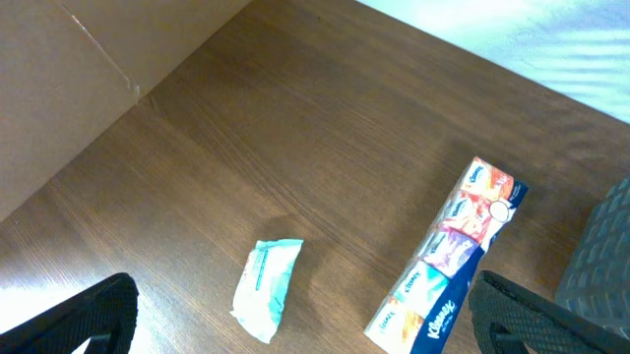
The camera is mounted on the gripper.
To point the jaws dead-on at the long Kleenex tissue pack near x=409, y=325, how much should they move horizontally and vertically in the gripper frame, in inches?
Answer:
Right by 4.1 in, down by 8.9 in.
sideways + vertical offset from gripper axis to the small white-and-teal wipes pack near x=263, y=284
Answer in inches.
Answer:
Left by 2.5 in, down by 8.5 in.
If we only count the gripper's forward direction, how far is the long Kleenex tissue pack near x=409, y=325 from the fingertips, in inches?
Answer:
6.7 in.
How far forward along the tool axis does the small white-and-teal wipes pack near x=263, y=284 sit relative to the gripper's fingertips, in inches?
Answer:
8.7 in.
